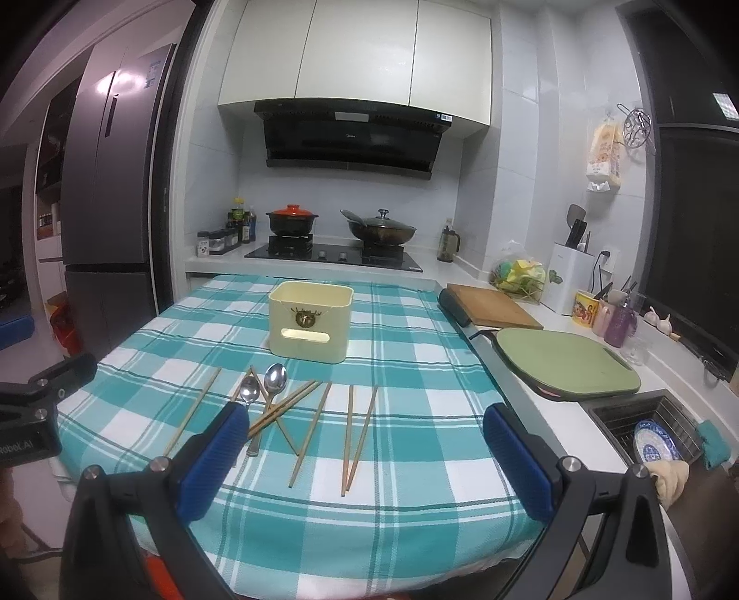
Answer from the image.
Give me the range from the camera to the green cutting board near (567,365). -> 485 mm or so.
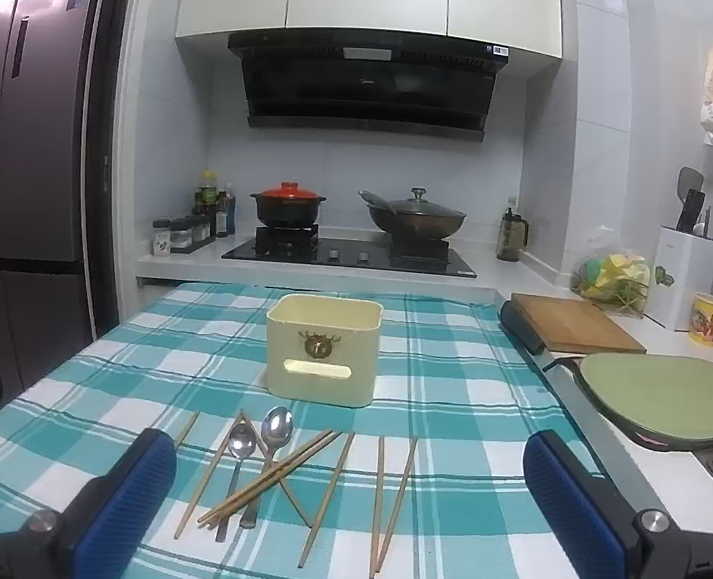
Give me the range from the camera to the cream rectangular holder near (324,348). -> 573 mm or so.
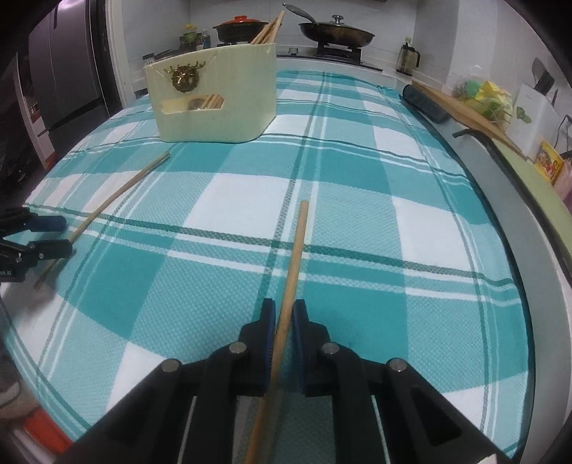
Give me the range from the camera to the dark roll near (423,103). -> 333 mm or so.
